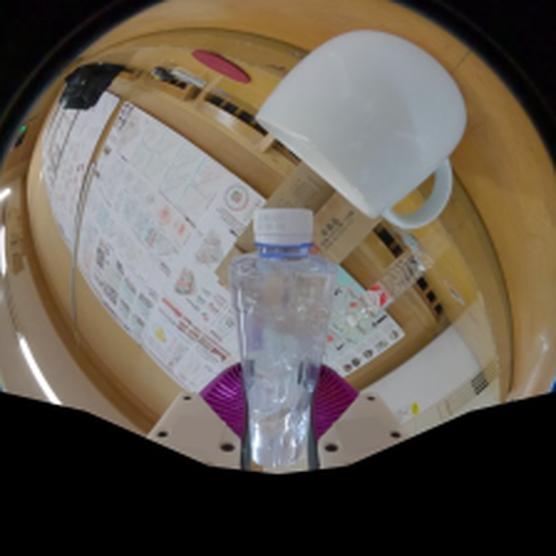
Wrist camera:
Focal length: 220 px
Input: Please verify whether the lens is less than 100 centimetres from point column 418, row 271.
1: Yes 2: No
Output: 1
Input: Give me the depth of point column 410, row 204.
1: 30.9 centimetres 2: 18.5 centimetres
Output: 2
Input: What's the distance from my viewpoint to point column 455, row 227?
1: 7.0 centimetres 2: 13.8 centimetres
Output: 2
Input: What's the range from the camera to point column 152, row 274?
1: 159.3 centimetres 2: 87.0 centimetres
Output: 2
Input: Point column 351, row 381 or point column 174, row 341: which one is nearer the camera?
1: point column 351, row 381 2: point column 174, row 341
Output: 1
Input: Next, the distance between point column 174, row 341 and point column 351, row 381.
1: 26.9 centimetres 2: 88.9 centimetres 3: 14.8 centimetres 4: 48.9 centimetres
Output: 2
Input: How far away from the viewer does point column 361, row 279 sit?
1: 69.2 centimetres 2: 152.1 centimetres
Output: 1
